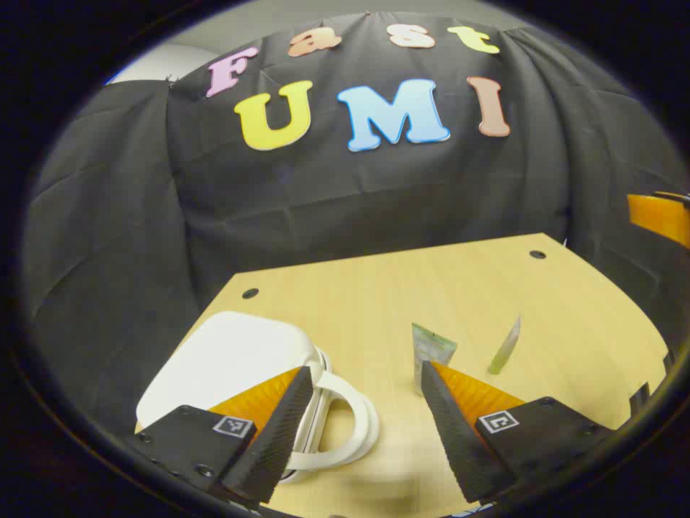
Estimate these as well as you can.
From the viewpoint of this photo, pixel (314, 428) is 23 centimetres away.
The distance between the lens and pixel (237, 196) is 104 centimetres.
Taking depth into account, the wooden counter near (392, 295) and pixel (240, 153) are 101 centimetres apart.
